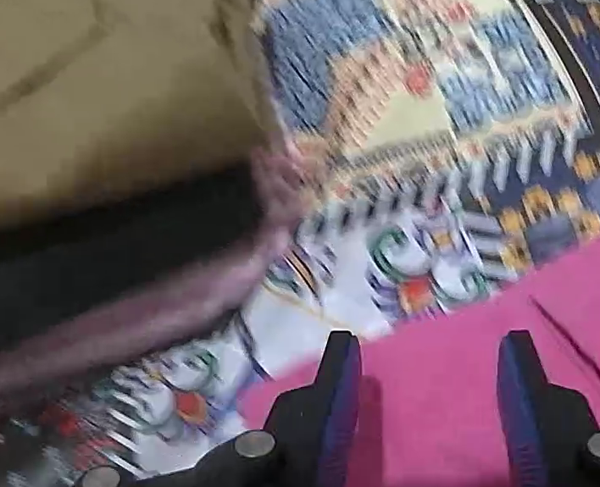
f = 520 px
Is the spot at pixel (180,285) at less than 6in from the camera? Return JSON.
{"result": false}
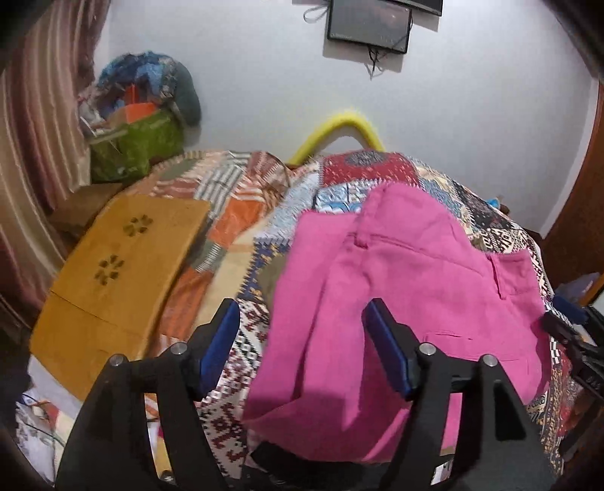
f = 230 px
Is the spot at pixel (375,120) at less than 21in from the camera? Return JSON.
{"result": false}
